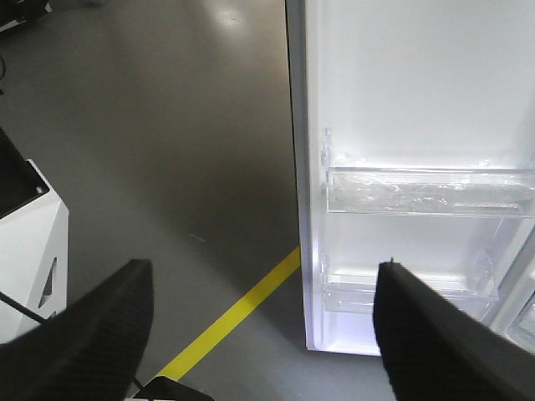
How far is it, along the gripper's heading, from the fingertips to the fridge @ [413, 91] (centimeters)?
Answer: Approximately 39.6 centimeters
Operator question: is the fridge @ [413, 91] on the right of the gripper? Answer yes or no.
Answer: Yes
